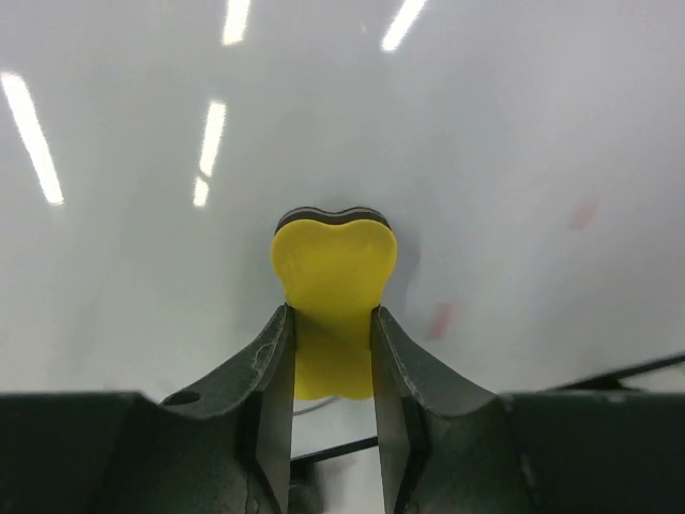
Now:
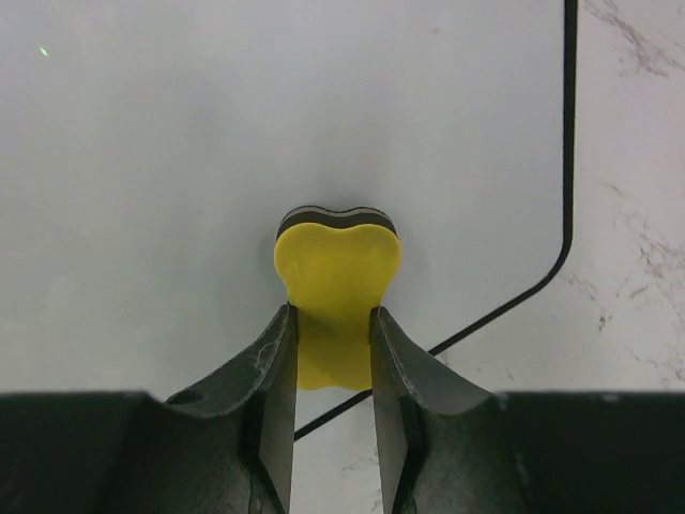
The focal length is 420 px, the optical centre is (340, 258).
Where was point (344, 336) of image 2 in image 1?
moved
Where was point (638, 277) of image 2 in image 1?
out of view
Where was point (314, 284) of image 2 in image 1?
moved
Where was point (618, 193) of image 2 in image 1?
out of view
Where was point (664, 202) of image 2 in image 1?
out of view
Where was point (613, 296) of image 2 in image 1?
out of view
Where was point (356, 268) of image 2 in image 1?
moved
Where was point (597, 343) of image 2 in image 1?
out of view
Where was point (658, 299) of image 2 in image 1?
out of view
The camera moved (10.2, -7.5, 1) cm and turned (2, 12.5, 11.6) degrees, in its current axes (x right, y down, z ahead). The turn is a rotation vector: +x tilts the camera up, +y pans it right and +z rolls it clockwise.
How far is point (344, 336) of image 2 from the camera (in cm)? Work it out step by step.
Match in image 1: it moved, so can't triangulate
Depth ≈ 14.6 cm
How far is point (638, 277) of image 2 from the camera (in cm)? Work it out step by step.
Match in image 1: out of view, so can't triangulate
Depth ≈ 24.3 cm
